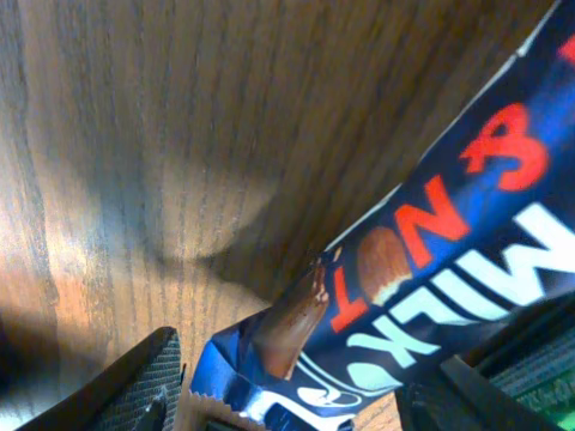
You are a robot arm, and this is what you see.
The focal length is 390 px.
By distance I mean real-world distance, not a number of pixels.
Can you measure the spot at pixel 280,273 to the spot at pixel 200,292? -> 2.7 cm
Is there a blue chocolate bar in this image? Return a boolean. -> true
